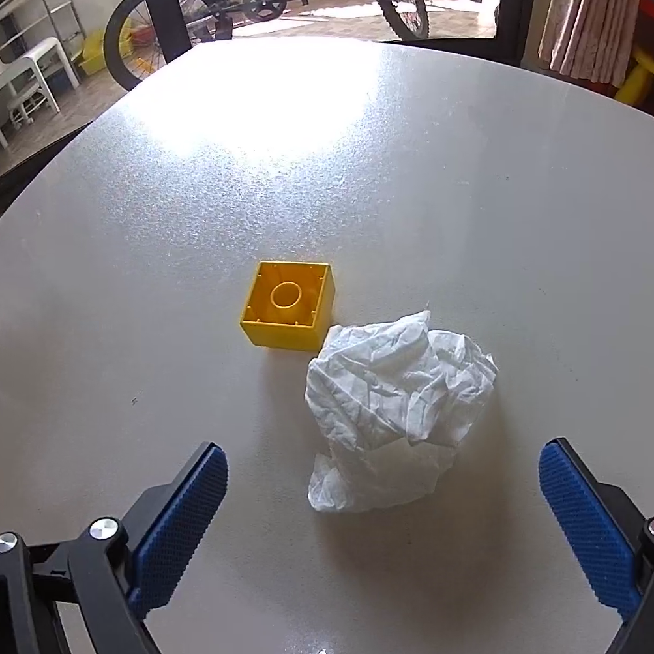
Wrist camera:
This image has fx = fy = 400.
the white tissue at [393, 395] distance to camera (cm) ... 12
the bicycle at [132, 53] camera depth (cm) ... 97
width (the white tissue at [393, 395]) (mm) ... 56
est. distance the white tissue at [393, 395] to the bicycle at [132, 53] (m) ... 1.63
